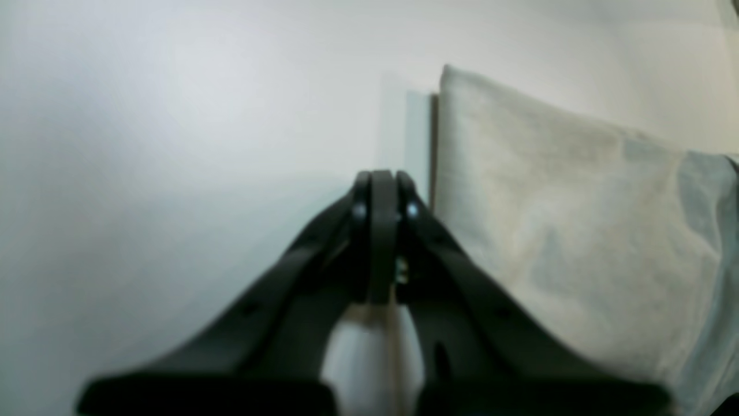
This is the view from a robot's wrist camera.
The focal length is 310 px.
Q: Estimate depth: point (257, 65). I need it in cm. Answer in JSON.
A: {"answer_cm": 11.3}
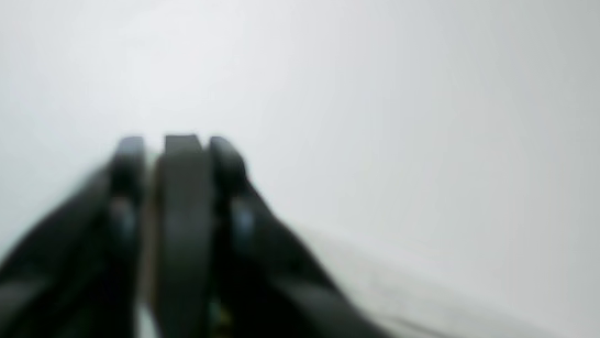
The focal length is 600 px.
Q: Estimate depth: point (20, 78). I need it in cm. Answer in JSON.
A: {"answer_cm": 12.5}
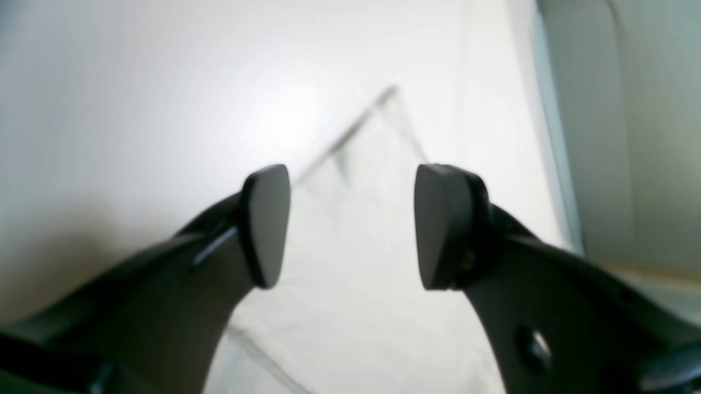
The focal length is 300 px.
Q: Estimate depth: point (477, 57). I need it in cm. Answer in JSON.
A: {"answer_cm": 41.1}
